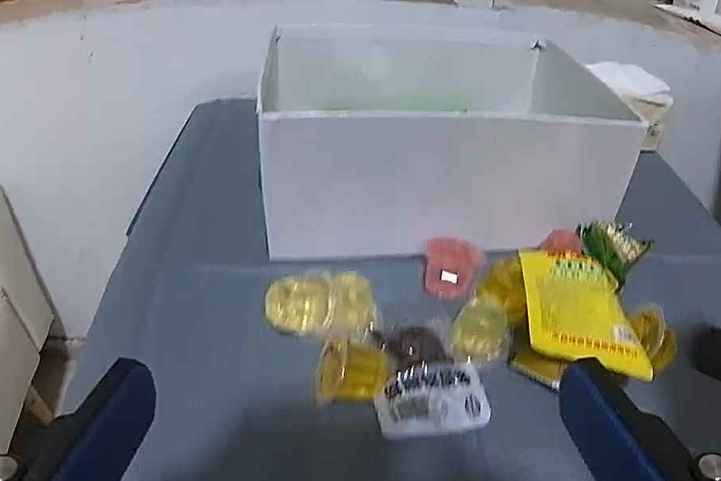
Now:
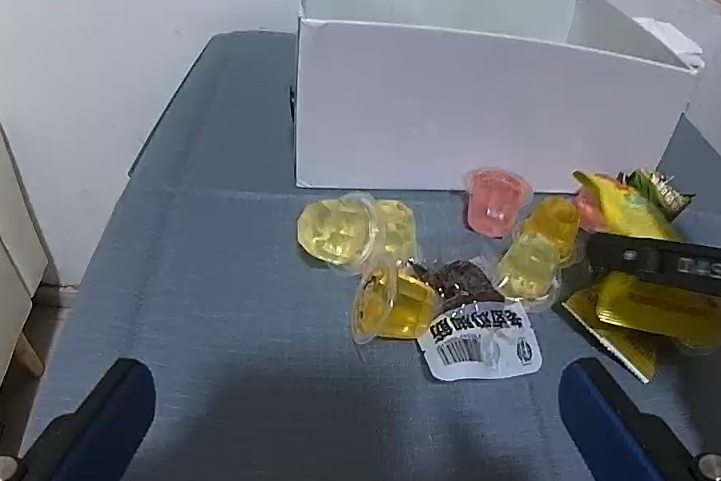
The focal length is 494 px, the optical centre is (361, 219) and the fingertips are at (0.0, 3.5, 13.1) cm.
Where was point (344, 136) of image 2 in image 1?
[309, 211]
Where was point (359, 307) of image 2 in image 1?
[321, 372]
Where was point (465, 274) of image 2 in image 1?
[419, 338]
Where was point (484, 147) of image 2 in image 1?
[439, 213]
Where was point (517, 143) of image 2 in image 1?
[472, 206]
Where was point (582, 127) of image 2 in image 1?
[536, 186]
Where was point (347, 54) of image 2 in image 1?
[301, 144]
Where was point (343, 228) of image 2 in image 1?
[305, 302]
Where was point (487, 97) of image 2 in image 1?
[436, 171]
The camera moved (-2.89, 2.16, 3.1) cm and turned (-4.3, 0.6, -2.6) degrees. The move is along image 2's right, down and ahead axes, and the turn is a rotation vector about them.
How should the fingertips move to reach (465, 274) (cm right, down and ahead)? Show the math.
Match in image 1: (419, 338)
Lens distortion: small
Corrected for the turn = (419, 338) rotated by (4.3, -0.6, 2.6) degrees = (408, 302)
Disparity in x = 408 − 465 = -57 px
Pixels from centre = 408 − 361 = 47 px
Depth = (focal length × move right − pixels from centre × move ahead) / disparity = (494 × (-2.89) − 47 × 3.1) / (-57) = (-1427.66 − 145.7) / (-57) = -1573.36 / (-57) = 27.6 cm
Right of the camera ≈ 6.0 cm
Down from the camera ≈ 3.2 cm
From the fingertips = (right, down, depth) − fingertips = (6.0, 3.2, 27.6) − (0.0, 3.5, 13.1) = (6.0, -0.3, 14.5) cm
Would closing now pinch that exact spot? no
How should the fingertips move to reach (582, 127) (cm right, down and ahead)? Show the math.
Match in image 1: (536, 186)
Lens distortion: too large to triangulate
Depth ≈ 31.4 cm
Right of the camera ≈ 15.4 cm
Down from the camera ≈ -6.3 cm
From the fingertips = (right, down, depth) − fingertips = (15.4, -6.3, 31.4) − (0.0, 3.5, 13.1) = (15.4, -9.8, 18.3) cm
Would closing now pinch that exact spot? no
